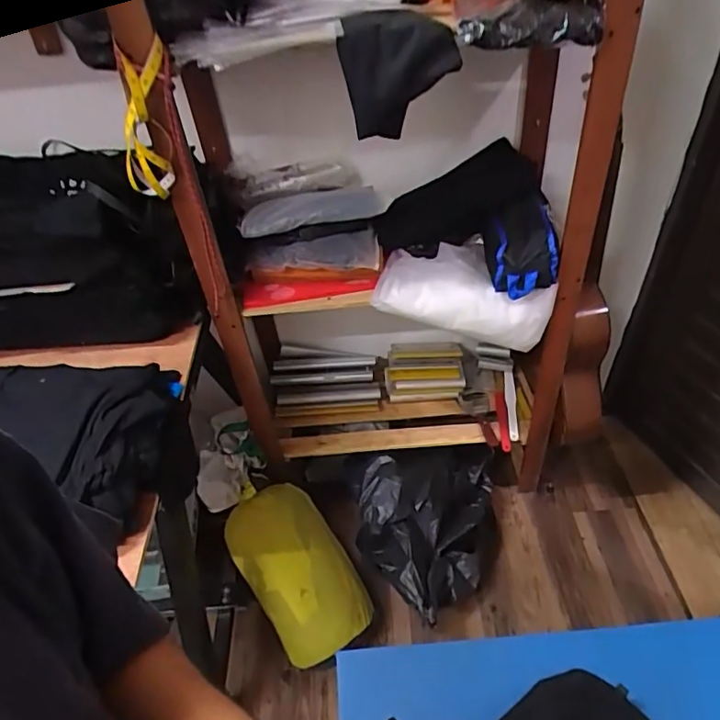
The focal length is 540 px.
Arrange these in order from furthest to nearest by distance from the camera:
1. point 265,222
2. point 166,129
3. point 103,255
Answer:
point 265,222 > point 103,255 > point 166,129

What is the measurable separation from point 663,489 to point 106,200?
5.592 ft

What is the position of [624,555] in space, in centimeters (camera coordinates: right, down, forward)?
(74.8, 55.3, 153.3)

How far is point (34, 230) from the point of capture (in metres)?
1.002

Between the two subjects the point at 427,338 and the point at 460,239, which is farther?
the point at 427,338

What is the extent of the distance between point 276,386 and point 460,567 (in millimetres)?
727

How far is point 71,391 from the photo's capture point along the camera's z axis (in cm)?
91.8

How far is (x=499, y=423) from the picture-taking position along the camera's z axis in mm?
1576

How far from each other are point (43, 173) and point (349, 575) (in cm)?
117.2

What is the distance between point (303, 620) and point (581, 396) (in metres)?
0.881

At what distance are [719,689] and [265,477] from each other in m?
1.081

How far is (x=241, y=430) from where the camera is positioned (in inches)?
56.31

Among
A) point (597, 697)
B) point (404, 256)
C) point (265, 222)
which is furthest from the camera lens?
point (404, 256)

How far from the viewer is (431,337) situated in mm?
1644

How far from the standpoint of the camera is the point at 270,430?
4.963ft

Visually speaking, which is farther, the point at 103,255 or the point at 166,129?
the point at 103,255

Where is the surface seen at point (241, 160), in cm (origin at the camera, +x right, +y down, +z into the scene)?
(-27.0, -45.3, 122.8)

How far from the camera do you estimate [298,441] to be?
1563mm

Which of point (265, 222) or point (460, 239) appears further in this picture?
point (460, 239)

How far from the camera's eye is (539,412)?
150.0 centimetres

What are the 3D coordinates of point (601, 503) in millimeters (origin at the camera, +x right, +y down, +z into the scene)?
(739, 441, 1660)

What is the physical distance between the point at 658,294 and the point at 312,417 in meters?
1.076

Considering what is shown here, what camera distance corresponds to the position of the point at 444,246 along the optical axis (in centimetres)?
119.7
